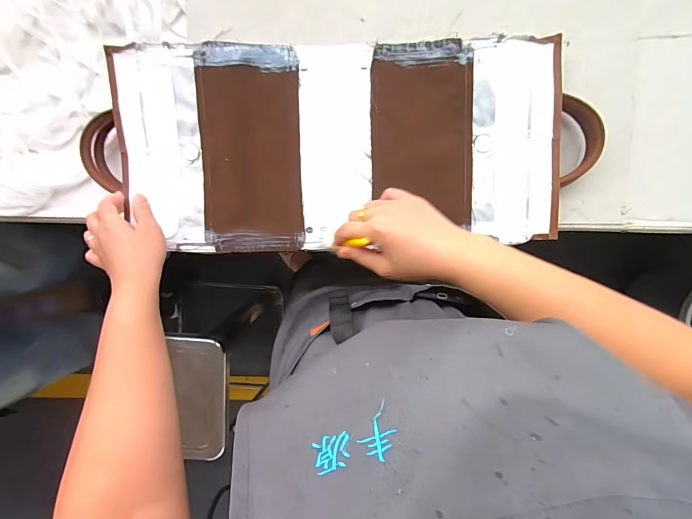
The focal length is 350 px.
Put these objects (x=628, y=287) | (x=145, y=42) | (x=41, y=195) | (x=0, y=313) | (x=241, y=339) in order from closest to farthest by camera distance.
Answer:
1. (x=145, y=42)
2. (x=41, y=195)
3. (x=0, y=313)
4. (x=241, y=339)
5. (x=628, y=287)

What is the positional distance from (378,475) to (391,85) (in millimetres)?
417

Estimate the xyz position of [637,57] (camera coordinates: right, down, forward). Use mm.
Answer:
(352, -245, 424)

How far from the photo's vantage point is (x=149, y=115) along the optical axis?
416 mm

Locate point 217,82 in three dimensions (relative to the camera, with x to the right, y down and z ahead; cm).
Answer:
(-15.4, -21.2, 42.1)

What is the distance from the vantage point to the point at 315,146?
44.1 centimetres

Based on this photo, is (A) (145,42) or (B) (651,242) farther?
(B) (651,242)

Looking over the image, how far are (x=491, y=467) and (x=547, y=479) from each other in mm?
20

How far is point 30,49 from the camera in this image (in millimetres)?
436

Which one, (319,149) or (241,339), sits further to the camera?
(241,339)

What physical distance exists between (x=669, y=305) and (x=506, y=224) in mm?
1216

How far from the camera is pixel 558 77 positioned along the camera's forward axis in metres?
0.398

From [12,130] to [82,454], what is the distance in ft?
1.368

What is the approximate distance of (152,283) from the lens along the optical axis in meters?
0.349

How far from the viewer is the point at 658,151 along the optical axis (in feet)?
1.425

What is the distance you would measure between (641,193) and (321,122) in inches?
16.39

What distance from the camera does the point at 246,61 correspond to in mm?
421

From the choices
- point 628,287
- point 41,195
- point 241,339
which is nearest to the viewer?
point 41,195

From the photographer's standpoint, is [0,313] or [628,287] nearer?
[0,313]

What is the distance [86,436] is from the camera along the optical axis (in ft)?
0.877

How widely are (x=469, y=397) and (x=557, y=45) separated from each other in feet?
1.380

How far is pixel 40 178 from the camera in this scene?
1.489 ft

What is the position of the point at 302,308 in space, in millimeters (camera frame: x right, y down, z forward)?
(-68, 76, 547)
